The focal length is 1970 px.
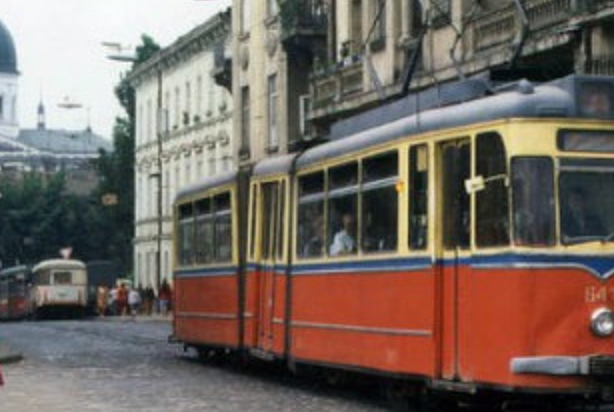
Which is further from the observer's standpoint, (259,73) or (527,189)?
(259,73)

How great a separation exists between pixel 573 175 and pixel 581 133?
38 centimetres

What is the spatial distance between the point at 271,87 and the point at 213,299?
107 feet

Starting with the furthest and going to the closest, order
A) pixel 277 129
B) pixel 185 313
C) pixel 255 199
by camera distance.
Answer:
pixel 277 129 → pixel 185 313 → pixel 255 199

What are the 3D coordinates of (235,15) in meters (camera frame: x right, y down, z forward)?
(-2.40, -6.36, 65.70)

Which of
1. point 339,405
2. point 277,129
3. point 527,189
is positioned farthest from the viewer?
point 277,129

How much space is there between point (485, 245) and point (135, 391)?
811cm

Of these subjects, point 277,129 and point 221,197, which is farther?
point 277,129

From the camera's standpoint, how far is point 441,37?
141 feet

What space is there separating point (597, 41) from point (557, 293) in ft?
61.4

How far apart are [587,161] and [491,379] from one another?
2.08 metres

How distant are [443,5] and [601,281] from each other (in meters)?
26.4

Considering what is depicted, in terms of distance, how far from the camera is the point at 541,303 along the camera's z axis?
54.9ft

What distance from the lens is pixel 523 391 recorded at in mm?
16988

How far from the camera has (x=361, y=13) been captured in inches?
1978

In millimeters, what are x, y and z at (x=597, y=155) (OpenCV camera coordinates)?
(2518, -441, 17060)

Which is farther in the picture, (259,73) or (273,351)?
(259,73)

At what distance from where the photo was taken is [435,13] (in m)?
42.9

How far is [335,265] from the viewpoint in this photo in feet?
70.5

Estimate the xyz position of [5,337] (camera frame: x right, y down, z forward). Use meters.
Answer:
(-7.46, 3.23, 49.36)

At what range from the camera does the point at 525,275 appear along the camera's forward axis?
16.8 metres

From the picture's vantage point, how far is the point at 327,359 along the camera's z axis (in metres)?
22.1

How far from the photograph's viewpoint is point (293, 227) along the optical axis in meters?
23.5
